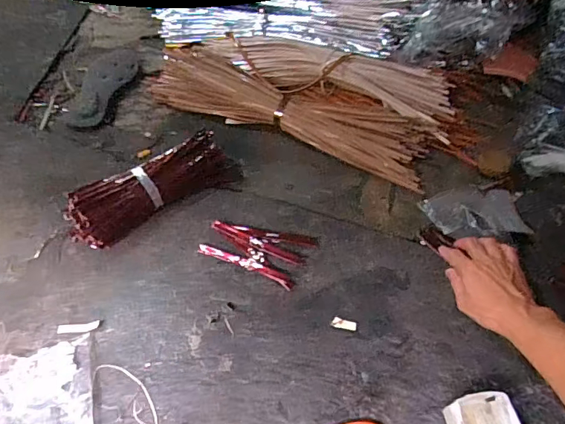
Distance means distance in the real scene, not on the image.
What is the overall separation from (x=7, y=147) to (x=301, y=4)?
66.6cm

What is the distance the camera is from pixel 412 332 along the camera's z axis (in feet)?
2.039

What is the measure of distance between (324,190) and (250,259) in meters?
0.183

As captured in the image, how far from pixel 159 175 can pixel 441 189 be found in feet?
1.523

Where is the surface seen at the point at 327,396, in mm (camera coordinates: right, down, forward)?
(57, 234, 578)

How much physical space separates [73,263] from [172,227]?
15.1 cm

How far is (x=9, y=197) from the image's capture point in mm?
730

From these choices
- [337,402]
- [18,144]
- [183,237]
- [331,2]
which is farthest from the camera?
[331,2]

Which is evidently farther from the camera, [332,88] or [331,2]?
[331,2]

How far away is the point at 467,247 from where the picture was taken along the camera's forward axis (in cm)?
61.2

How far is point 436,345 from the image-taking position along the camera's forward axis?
0.613 meters

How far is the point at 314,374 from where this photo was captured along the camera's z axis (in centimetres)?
59.2

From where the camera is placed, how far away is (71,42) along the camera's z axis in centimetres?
97.7

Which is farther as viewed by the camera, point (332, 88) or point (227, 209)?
point (332, 88)

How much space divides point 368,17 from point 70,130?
24.90 inches

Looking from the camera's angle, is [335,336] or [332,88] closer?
[335,336]

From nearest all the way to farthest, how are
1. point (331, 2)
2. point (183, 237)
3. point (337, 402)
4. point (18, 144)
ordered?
1. point (337, 402)
2. point (183, 237)
3. point (18, 144)
4. point (331, 2)

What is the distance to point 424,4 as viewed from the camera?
925 millimetres

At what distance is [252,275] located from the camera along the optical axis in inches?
25.85

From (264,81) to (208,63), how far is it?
0.112 metres

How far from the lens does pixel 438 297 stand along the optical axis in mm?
644

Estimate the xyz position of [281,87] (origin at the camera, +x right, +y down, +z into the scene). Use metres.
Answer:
(-0.002, -0.235, 0.863)

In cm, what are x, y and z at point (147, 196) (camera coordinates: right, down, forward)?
(-20.5, -2.4, 69.5)
